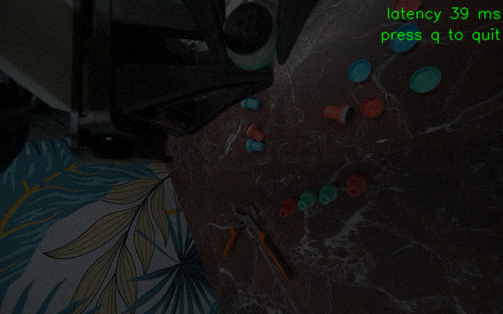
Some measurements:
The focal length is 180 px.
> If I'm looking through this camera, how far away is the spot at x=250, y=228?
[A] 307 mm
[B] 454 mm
B
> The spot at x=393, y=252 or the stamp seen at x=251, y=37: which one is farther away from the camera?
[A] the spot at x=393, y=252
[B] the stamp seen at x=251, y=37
A
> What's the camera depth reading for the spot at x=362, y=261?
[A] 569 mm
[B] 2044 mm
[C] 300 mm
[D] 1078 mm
C
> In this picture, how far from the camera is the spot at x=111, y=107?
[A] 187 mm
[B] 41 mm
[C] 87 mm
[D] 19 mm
C
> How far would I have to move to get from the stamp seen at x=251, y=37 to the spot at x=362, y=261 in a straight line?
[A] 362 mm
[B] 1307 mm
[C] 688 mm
A
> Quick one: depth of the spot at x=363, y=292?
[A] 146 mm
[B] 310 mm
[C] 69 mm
B
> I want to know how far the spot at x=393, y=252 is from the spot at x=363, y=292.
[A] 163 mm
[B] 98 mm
B
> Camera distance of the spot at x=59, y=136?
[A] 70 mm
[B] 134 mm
B
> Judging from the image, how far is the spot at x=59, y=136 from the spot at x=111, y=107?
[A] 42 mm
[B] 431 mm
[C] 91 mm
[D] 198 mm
C
